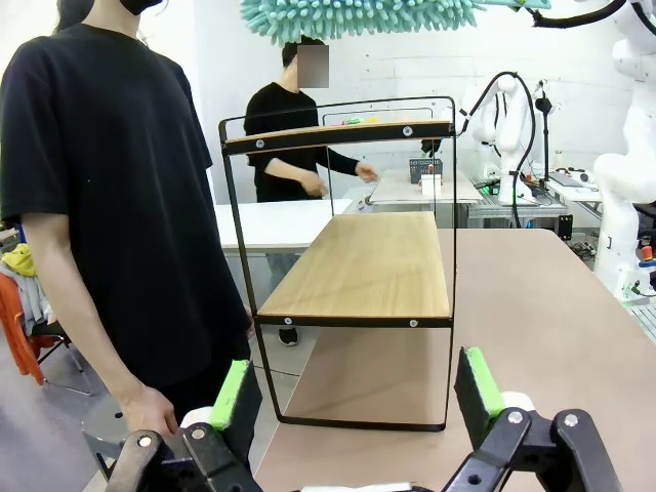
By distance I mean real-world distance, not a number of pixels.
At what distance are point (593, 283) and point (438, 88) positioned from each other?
2928 millimetres

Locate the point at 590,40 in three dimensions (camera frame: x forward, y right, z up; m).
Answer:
(2.550, 2.515, 2.213)

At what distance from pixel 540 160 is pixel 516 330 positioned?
7.634 ft

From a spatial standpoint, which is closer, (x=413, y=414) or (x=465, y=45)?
(x=413, y=414)

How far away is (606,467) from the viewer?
0.064 meters

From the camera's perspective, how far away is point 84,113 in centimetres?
38.2

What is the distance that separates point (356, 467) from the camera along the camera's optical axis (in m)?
0.364

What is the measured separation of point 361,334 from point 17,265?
1.606 m

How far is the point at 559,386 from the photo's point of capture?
431 mm

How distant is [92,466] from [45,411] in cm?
57.6

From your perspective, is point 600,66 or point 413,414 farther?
point 600,66

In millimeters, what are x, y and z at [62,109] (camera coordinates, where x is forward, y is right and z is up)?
(355, -355, 200)

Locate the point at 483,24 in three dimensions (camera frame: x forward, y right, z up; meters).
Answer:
(2.748, 1.361, 2.229)

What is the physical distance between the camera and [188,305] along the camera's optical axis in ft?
1.858

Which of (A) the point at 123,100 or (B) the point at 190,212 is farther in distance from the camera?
(B) the point at 190,212

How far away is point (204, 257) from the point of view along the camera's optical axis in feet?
2.071

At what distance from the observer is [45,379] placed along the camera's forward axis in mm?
1671

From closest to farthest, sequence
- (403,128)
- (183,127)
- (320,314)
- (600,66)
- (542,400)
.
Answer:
(403,128) → (320,314) → (542,400) → (183,127) → (600,66)

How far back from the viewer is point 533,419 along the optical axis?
92mm

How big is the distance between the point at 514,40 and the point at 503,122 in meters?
1.853

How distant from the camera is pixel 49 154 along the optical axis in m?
0.353

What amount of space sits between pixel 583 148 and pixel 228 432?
398.2cm

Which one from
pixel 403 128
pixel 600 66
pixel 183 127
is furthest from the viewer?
pixel 600 66
